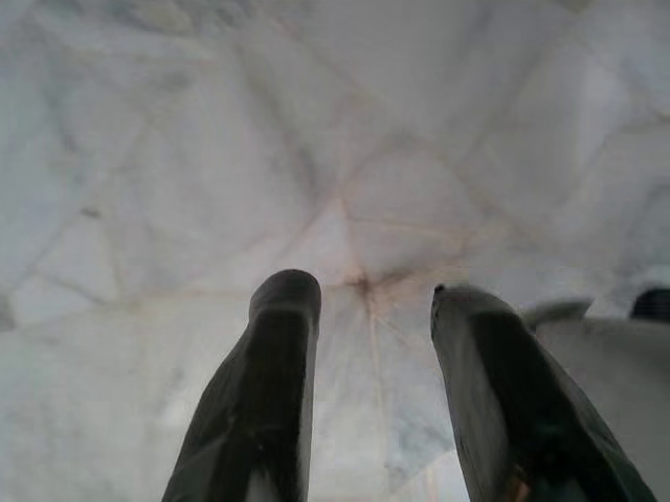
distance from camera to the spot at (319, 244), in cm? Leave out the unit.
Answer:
65.9
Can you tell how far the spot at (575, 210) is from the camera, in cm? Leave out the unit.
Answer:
61.9
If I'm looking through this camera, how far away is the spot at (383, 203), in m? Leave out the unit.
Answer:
0.649
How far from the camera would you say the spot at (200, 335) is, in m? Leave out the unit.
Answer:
0.680
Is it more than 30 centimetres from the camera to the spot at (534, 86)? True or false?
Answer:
true
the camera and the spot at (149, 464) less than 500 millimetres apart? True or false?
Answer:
false
